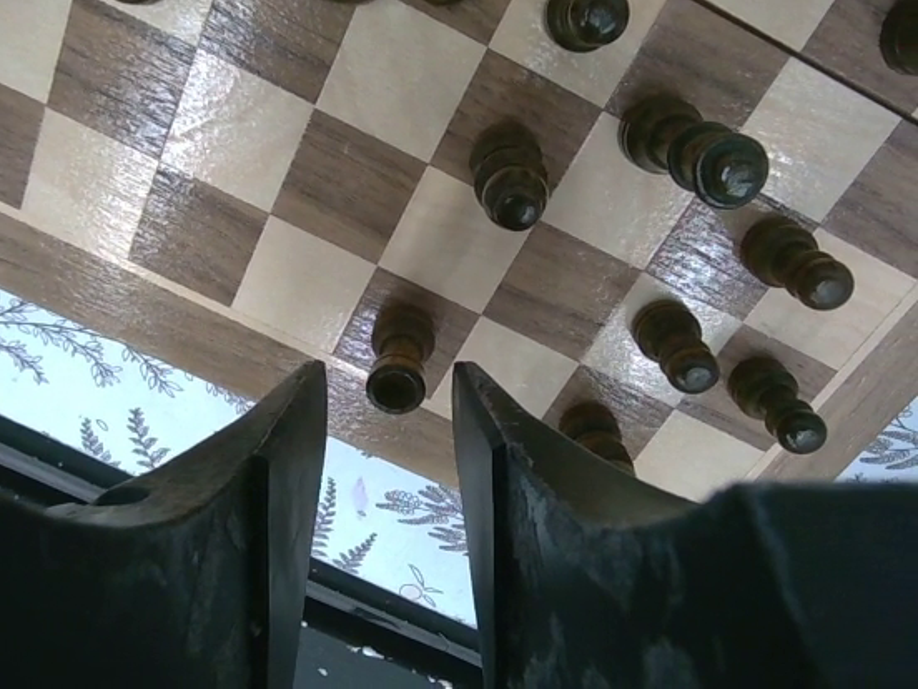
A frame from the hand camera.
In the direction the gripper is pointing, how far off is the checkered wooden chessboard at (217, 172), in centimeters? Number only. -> 5
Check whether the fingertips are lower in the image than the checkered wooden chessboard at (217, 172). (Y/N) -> Y
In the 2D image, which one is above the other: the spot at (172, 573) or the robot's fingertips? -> the robot's fingertips
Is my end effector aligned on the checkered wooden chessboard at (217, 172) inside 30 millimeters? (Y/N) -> N
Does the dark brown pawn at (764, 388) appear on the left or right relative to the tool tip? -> right
